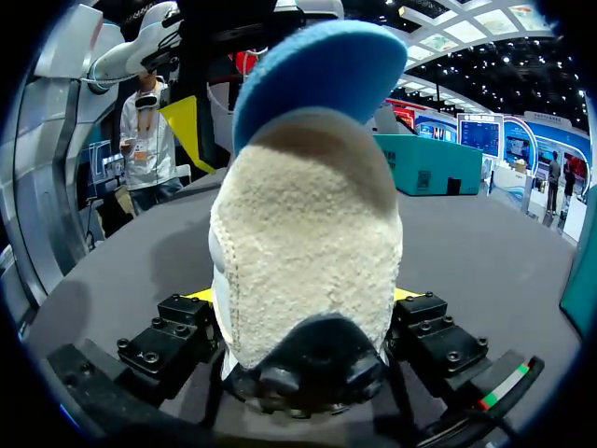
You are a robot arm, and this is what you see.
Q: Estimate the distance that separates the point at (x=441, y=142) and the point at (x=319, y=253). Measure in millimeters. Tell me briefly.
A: Approximately 481 millimetres.
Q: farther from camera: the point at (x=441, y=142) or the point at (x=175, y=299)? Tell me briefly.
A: The point at (x=441, y=142) is further.
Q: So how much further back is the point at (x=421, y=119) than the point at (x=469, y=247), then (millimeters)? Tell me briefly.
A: Estimated 4660 millimetres.
